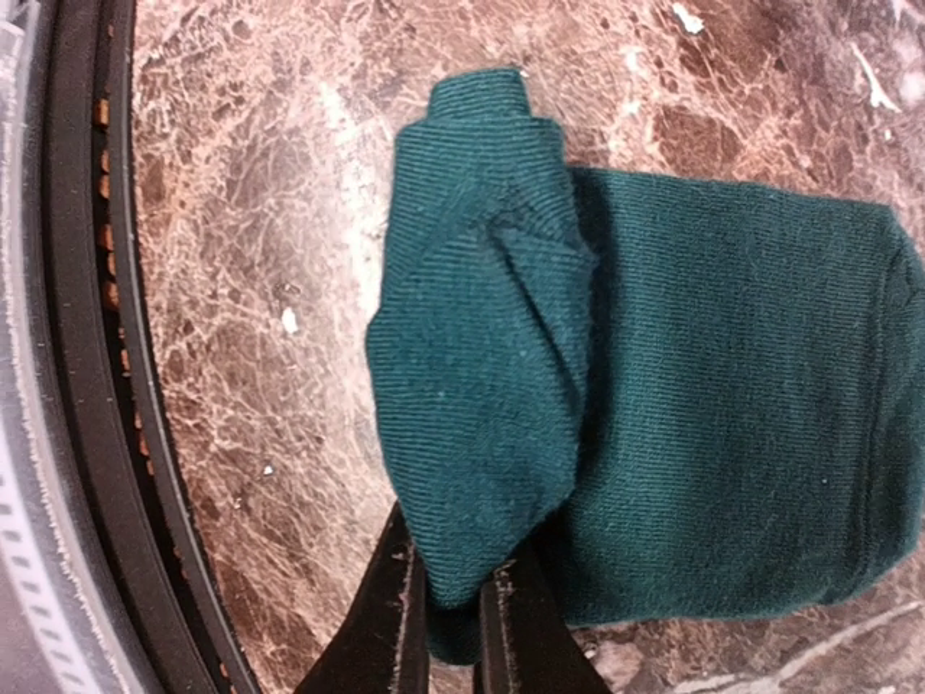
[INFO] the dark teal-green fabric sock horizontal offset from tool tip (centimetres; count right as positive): 3
